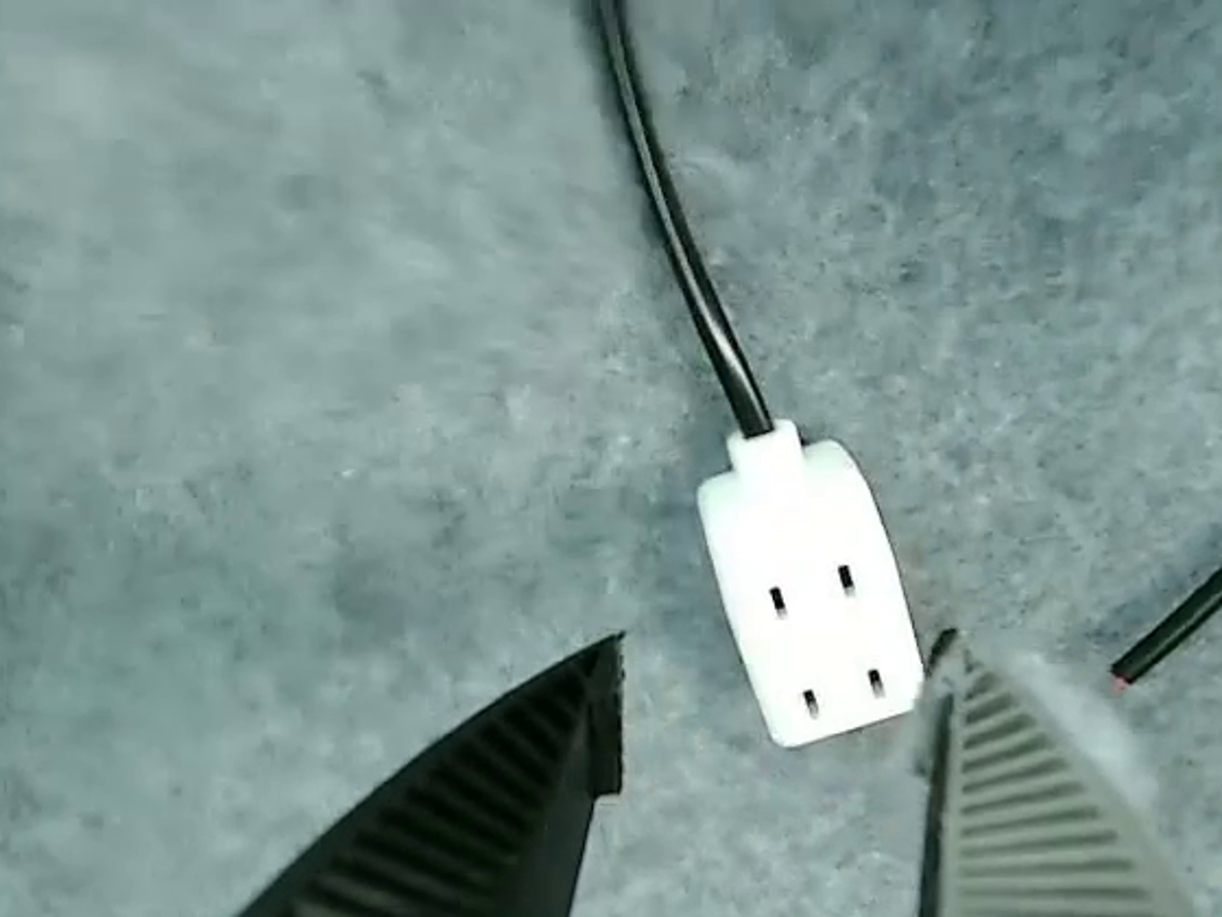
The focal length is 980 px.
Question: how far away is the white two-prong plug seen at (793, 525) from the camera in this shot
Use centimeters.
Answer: 16.3 cm

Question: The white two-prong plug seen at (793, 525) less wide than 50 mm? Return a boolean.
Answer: true

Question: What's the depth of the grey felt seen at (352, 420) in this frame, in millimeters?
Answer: 169 mm

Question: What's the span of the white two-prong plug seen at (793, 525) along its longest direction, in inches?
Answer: 2.1 in

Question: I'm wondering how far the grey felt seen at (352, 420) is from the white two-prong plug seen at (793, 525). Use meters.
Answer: 0.077 m

